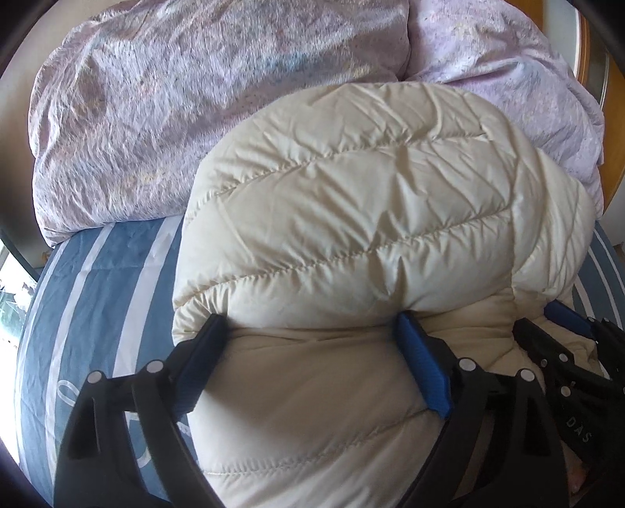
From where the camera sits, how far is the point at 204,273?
0.10 m

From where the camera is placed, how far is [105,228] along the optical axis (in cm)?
25.5

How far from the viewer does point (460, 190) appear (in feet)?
0.30

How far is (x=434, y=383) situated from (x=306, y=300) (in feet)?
0.20

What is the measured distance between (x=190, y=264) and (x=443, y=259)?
0.12 meters

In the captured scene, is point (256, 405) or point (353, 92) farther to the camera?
point (353, 92)

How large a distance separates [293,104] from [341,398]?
14.1 centimetres

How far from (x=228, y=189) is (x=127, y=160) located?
0.715 ft

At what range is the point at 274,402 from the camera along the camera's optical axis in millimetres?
78

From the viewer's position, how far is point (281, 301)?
95mm

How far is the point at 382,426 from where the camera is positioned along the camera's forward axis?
0.225 feet

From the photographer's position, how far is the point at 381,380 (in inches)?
3.39

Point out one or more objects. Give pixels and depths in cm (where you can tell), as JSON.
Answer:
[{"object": "bed", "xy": [98, 281]}, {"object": "cream quilted jacket", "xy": [352, 203], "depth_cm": 9.4}]

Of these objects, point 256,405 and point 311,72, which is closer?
point 256,405

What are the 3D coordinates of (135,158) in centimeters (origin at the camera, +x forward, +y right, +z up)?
(20.6, -20.4, 11.5)

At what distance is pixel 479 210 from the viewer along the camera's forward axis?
9.2cm

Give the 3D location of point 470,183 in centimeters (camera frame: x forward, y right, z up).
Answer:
(9.1, 7.4, 3.4)

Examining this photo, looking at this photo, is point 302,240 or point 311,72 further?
point 311,72
